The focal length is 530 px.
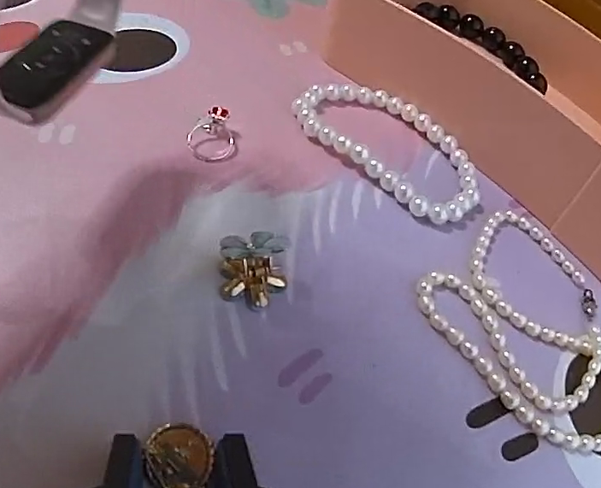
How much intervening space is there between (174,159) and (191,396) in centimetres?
9.1

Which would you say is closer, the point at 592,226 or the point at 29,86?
the point at 29,86

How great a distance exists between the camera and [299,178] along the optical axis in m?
0.191

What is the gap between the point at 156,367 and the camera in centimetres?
13.5

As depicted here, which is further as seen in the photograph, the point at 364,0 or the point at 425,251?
the point at 364,0

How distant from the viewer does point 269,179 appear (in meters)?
0.188

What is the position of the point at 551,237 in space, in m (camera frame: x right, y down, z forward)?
(0.108, -0.006, 0.205)

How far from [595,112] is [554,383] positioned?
0.639 ft

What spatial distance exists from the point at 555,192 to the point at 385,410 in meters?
0.119

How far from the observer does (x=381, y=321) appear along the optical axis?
160mm

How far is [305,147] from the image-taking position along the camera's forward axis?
0.203 m

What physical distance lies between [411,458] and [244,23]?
8.68 inches

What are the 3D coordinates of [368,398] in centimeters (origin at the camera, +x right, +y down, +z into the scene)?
(2.0, 4.3, 14.3)

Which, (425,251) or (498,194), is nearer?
(425,251)

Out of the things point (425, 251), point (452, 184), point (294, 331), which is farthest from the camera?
point (452, 184)

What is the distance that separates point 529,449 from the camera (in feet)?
0.473

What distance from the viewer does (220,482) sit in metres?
0.101

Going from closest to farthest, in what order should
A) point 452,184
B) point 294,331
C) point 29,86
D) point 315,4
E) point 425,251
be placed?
point 29,86
point 294,331
point 425,251
point 452,184
point 315,4

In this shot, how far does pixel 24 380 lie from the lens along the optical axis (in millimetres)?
124

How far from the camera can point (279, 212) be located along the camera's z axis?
0.586ft

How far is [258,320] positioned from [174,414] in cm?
3.7

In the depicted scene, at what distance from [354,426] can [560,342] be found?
0.285 ft

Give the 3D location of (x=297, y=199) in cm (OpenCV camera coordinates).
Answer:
(-0.1, -1.6, 18.4)
